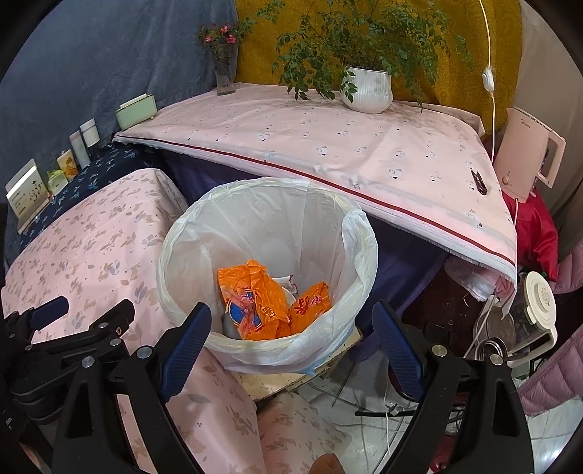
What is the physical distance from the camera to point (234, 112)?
592mm

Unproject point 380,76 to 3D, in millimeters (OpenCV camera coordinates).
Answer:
(240, -462, 458)

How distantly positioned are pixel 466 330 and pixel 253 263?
540 mm

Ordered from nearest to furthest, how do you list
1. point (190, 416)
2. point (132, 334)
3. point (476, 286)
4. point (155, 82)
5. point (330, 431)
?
point (190, 416)
point (132, 334)
point (476, 286)
point (330, 431)
point (155, 82)

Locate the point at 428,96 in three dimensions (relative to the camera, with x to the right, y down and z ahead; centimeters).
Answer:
(49.8, -54.6, 58.2)

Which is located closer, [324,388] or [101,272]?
[101,272]

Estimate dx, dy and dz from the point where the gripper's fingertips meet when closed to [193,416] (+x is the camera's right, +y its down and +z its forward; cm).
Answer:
(-8.4, 10.6, 0.5)

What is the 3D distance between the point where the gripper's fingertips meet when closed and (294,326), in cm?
18.0

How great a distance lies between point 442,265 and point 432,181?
225mm

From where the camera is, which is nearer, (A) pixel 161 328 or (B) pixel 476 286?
(A) pixel 161 328

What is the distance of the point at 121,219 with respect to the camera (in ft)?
1.029

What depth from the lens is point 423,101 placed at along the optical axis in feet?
2.003

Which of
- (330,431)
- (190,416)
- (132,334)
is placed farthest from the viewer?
(330,431)

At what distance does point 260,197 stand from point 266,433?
34.0cm

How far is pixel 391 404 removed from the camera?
67.0 centimetres

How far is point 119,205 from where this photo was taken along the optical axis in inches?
13.44

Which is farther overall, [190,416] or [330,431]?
[330,431]

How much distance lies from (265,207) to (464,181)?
1.183ft

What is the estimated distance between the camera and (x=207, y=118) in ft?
1.877

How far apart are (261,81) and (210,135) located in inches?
33.13

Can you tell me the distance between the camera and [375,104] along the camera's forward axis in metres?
0.519

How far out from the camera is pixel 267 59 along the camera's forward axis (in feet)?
2.746

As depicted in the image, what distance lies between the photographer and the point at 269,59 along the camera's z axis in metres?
0.831

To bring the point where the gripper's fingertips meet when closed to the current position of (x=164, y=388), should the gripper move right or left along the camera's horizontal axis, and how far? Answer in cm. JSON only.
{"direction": "left", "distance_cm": 4.5}

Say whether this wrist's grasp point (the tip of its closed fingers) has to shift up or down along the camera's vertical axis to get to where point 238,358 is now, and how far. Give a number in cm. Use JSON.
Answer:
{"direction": "down", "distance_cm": 5.6}

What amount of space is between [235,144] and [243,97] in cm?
59.7

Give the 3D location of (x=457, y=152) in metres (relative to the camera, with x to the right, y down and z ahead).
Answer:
(0.392, -0.221, 0.400)
